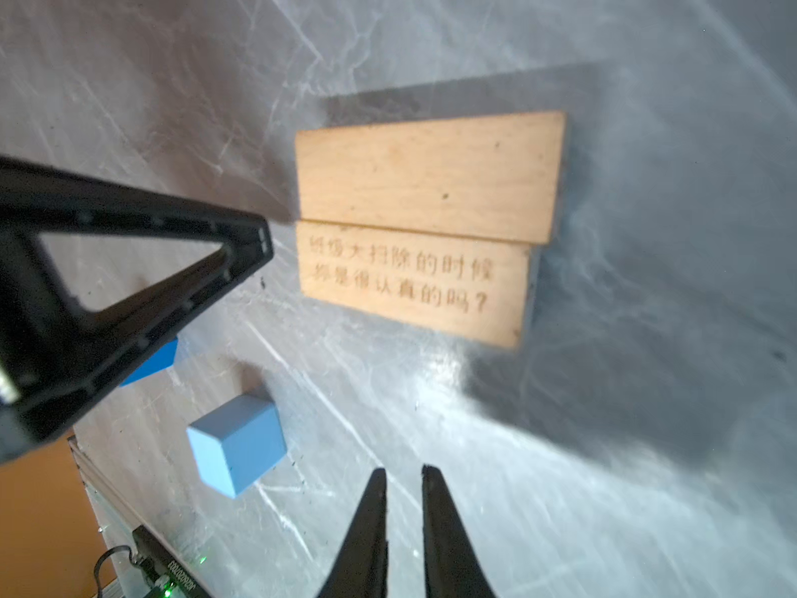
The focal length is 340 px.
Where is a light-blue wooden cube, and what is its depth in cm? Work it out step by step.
Location: (239, 443)
Opposite edges: (217, 408), (259, 477)
Apparent size = √((259 − 217)² + (477 − 408)²) = 81 px
True size ≈ 3.9 cm
Distance = focal length × true size ÷ apparent size = 340 × 3.9 ÷ 81 = 16.4 cm
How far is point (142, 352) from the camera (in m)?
0.101
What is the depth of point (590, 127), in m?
0.076
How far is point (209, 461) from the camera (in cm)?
16.0
